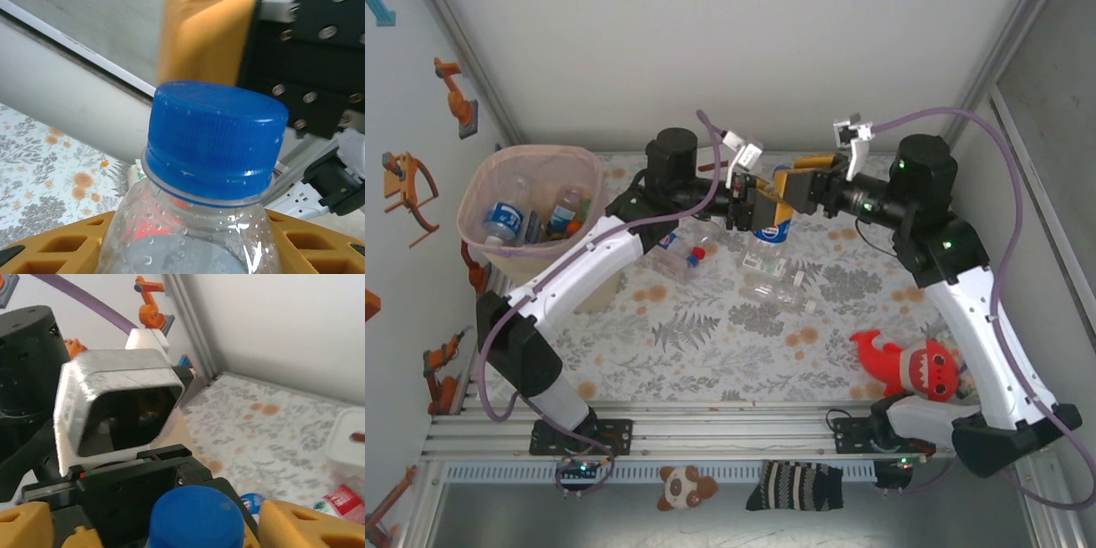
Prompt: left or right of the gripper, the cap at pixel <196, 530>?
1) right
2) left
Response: 1) right

